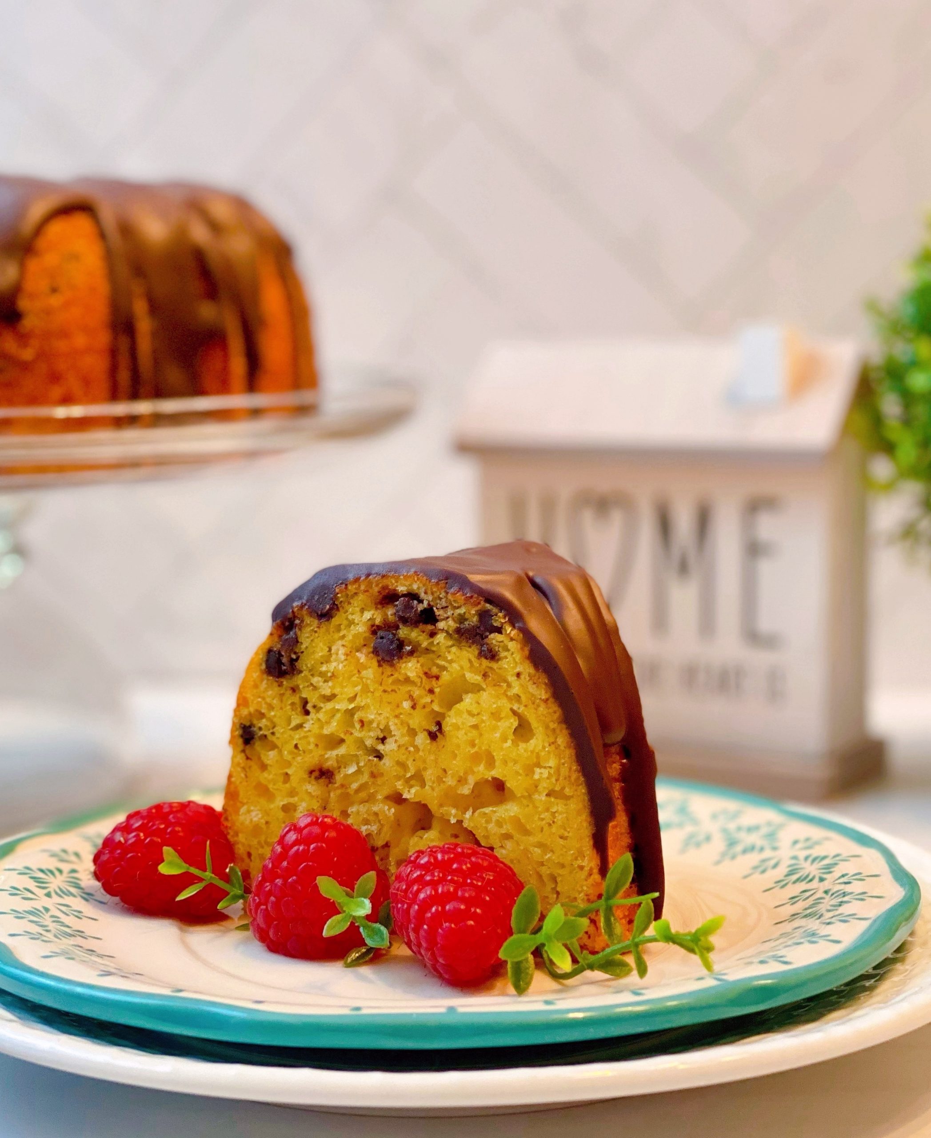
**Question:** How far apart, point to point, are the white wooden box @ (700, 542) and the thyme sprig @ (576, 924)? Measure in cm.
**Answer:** Looks like 27.0 centimetres.

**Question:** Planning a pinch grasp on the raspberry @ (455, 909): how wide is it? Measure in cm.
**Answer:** roughly 2.2 centimetres

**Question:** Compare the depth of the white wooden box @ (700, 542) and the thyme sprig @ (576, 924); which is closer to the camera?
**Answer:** The thyme sprig is closer.

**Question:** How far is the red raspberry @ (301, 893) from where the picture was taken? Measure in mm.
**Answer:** The depth is 406 millimetres.

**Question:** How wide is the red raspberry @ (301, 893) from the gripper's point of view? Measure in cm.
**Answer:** I'd say 2.3 centimetres.

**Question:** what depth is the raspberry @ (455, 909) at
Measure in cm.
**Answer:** The depth is 38.7 centimetres.

